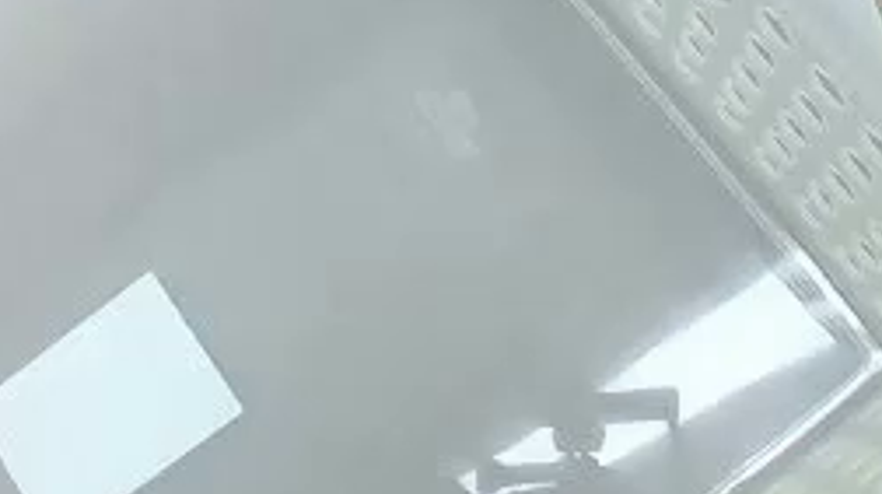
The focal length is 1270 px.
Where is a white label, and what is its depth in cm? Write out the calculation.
Position in the image: (106, 408)
Opposite edges: (57, 345), (152, 476)
Size in pixels = sqrt((152 - 57)^2 + (476 - 345)^2) = 162 px
Real size: about 3.3 cm
Distance from the camera = focal length * real size / size in pixels = 1270 * 3.3 / 162 = 25.9 cm
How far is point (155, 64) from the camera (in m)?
0.261
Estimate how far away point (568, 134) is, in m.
0.246
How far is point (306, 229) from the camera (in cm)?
25.1
